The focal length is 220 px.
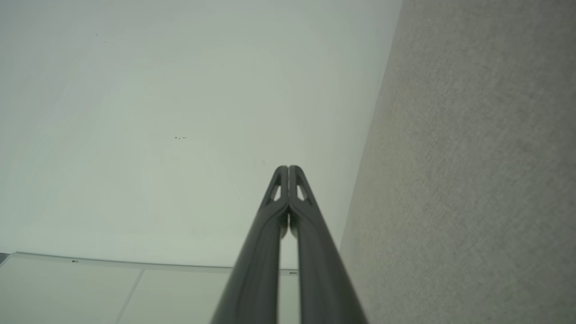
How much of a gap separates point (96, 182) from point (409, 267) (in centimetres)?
97.1

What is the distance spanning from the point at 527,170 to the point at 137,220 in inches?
42.67

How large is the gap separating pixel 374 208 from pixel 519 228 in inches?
8.89

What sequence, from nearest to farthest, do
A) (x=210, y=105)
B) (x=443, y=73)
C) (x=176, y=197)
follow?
(x=443, y=73)
(x=210, y=105)
(x=176, y=197)

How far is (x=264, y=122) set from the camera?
0.621 metres

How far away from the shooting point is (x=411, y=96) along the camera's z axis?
0.829 feet

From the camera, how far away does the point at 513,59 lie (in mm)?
132

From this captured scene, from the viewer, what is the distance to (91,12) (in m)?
0.470

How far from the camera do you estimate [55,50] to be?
20.09 inches

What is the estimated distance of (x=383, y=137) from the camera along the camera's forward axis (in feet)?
1.077

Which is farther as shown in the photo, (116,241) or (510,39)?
(116,241)

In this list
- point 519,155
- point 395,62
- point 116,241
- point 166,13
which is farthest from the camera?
point 116,241

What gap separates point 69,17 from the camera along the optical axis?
18.58 inches

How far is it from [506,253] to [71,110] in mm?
914

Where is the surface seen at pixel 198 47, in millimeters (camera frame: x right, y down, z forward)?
(-211, -265, 514)

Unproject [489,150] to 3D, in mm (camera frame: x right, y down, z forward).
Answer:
(142, -6, 151)

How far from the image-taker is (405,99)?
26.5 cm

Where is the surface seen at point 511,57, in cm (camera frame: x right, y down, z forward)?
(14.4, -6.5, 13.4)

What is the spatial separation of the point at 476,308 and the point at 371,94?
49.7 cm

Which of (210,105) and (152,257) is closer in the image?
(210,105)

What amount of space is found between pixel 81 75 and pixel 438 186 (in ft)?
2.621

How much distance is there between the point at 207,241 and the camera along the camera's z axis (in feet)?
2.942

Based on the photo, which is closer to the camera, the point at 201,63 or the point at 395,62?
the point at 395,62
